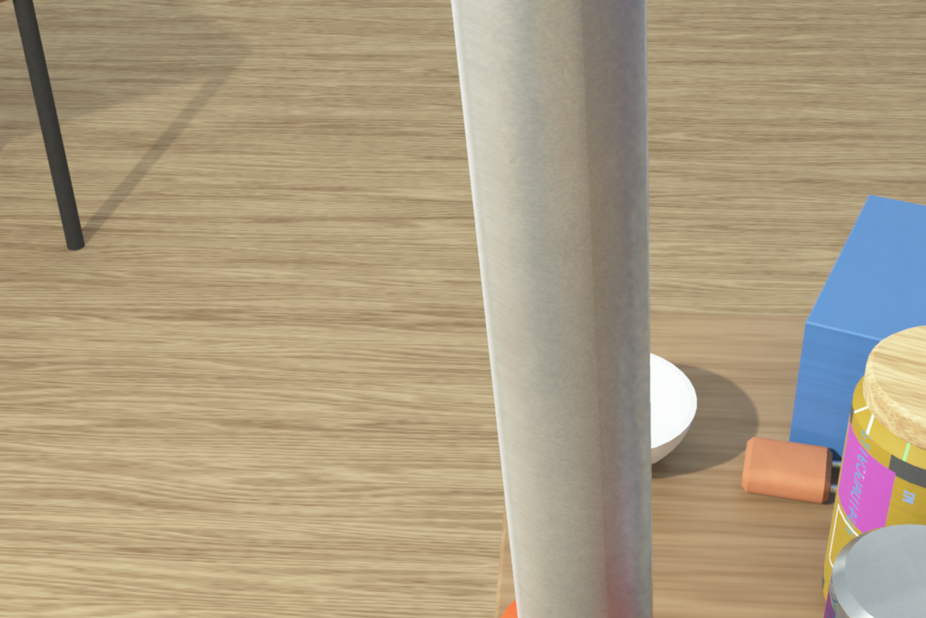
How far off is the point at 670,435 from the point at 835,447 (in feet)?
0.297

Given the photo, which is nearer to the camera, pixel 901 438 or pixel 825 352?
pixel 901 438

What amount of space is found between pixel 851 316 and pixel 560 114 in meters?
0.413

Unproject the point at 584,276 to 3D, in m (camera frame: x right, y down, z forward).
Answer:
(0.030, -0.008, 0.343)

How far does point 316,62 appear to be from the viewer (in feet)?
9.193

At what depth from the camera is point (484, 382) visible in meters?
1.912

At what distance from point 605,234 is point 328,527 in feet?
4.557

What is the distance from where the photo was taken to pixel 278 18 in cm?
299.7

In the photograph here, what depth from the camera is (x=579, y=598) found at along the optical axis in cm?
42.1

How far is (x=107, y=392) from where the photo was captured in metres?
1.915

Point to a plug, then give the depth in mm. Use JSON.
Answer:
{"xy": [788, 470], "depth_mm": 698}

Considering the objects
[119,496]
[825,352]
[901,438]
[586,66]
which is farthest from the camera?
[119,496]

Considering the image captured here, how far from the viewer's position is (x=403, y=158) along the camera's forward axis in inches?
96.62

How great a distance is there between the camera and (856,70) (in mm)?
2705

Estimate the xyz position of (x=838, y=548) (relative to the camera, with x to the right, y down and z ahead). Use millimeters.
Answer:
(167, 106, 615)

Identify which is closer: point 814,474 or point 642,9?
point 642,9

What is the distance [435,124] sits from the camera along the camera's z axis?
2.562m

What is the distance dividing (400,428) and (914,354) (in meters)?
1.292
